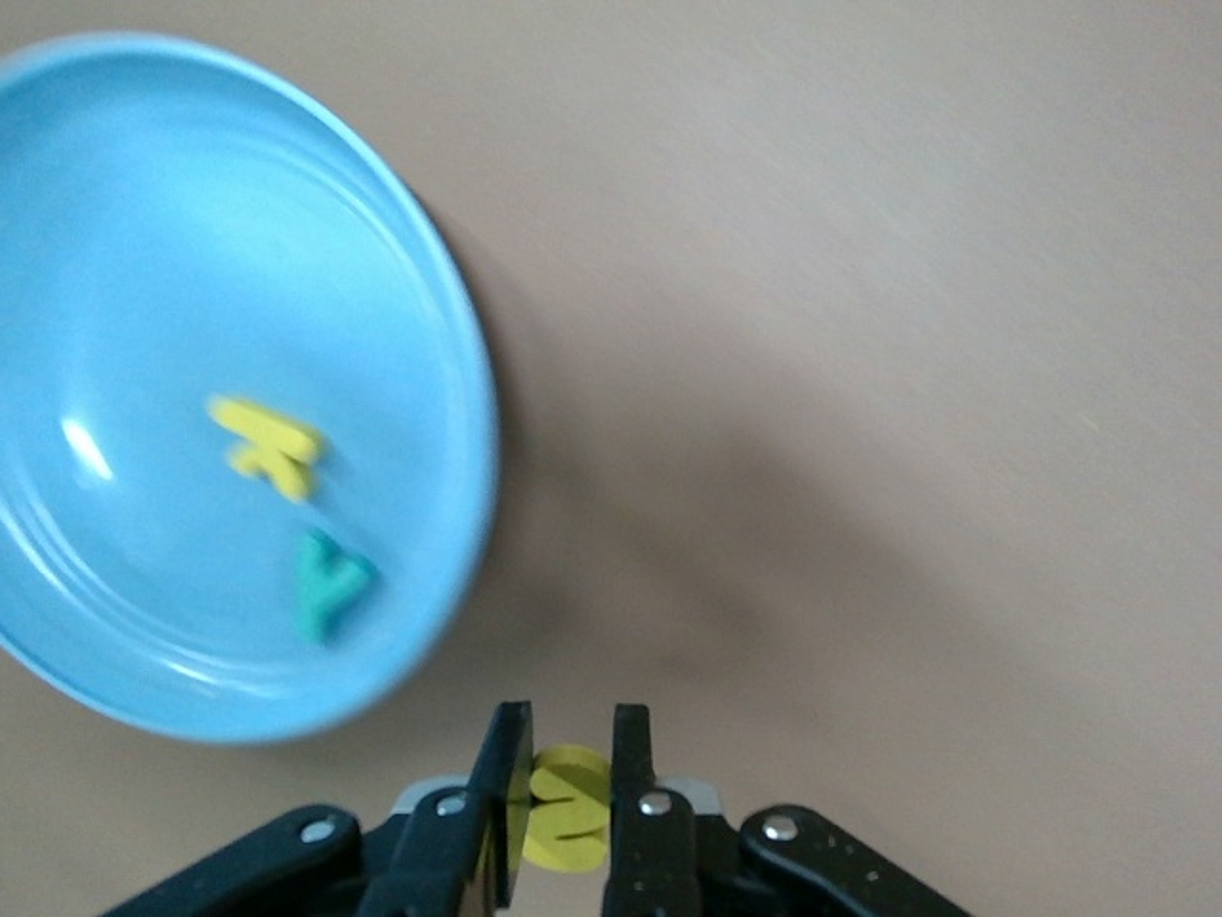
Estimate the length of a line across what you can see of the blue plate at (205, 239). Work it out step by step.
True span ≈ 18.7 cm
Opposite edges: (248, 63), (248, 740)
Apparent span = 740 - 63 = 677 px
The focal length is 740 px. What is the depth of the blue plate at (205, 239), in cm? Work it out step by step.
Depth = focal length · true span / apparent span = 740 · 18.7 / 677 = 20.4 cm
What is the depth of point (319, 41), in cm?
20.5
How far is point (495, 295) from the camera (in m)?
0.210
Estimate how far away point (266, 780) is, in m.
0.262
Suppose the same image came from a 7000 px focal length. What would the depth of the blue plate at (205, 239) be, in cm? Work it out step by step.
Depth = focal length · true span / apparent span = 7000 · 18.7 / 677 = 193.4 cm
